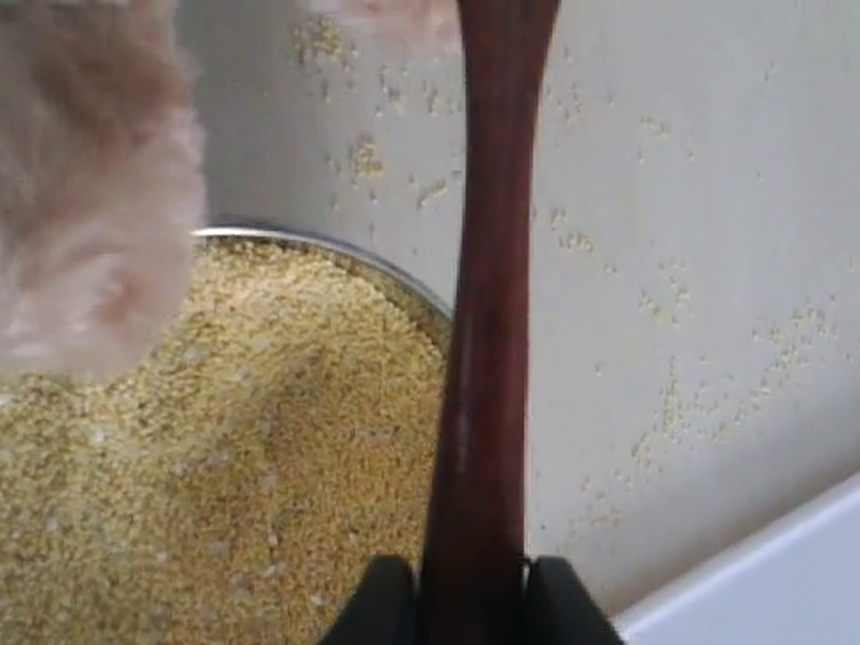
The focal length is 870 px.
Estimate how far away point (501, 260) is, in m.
0.113
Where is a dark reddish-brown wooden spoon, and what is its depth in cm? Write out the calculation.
Location: (473, 533)
Edge pixels: (443, 403), (525, 408)
Span in the image = √((525 - 443)² + (408 - 403)²) = 82 px
Real span ≈ 1.1 cm
Distance = focal length × real span / span in the image = 870 × 1.1 / 82 = 11.7 cm
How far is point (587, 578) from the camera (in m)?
0.316
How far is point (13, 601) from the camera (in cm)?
19.0
